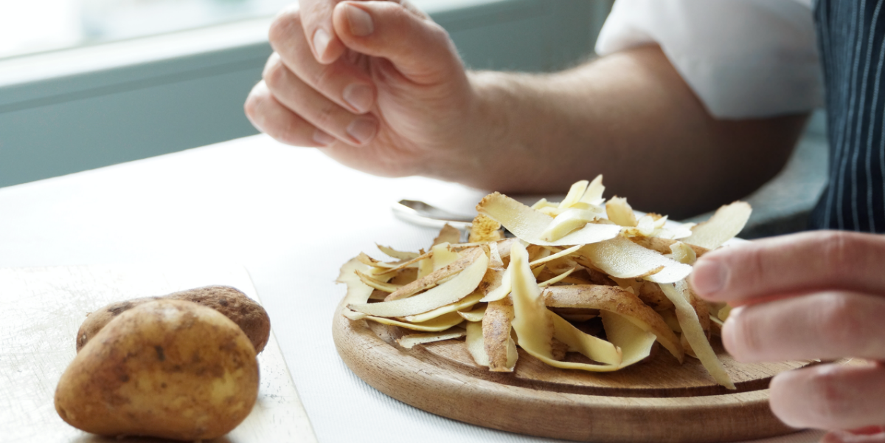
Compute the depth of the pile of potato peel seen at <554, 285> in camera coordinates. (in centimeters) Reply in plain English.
From where the picture was taken, the pile of potato peel seen at <554, 285> is about 65.8 cm away.

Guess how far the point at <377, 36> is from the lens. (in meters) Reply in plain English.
The depth of the point at <377, 36> is 0.819 m.

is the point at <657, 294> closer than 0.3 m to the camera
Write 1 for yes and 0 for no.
0

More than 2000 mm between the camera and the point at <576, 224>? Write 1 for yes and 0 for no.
0

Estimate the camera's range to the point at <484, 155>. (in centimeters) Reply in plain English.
The range from the camera to the point at <484, 155> is 98.3 cm.

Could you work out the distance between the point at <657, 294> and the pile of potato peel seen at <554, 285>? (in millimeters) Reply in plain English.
Measured in 3D, the distance from the point at <657, 294> to the pile of potato peel seen at <554, 285> is 58 mm.

